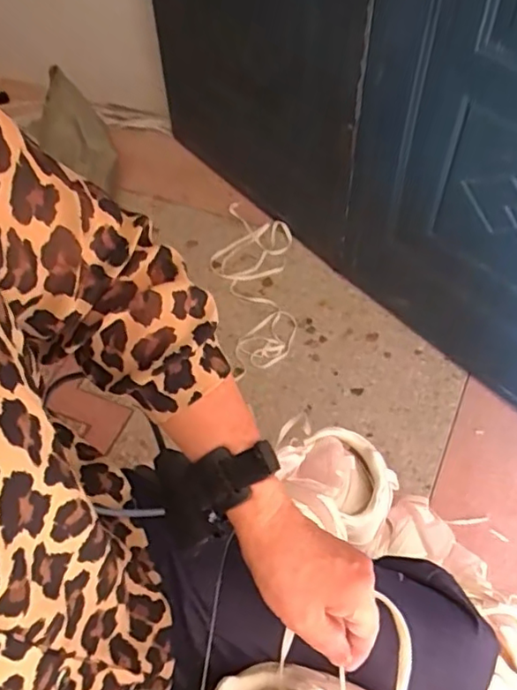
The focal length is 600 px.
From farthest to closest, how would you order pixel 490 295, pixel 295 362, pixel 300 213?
pixel 300 213 → pixel 295 362 → pixel 490 295

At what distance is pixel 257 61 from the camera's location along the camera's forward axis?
1.210 meters

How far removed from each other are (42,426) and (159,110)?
142.2 centimetres

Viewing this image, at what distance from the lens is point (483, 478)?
3.223 ft

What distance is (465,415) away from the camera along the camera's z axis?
105.9cm

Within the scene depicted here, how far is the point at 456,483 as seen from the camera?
38.61 inches

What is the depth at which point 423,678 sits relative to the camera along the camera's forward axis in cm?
38.4

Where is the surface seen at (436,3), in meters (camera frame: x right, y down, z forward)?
(0.226, -0.427, 0.819)

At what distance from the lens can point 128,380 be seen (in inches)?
14.18

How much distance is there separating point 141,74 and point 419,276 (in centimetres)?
87.2

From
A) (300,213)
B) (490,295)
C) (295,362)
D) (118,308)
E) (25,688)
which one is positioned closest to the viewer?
(25,688)

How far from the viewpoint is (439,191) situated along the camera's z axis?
3.129 ft

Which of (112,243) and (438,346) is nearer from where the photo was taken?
(112,243)

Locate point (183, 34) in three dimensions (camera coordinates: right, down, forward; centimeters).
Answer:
(-15.8, -64.2, 135.0)

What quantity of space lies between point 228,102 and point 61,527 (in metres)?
1.227

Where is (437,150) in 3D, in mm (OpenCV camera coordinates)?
(264, -282, 928)

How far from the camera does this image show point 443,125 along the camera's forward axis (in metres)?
0.901

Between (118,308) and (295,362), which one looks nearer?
(118,308)

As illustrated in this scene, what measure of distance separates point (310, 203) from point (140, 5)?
22.90 inches

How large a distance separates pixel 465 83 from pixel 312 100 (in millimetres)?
341

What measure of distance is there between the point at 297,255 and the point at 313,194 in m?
0.144

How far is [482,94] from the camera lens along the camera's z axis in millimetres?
826
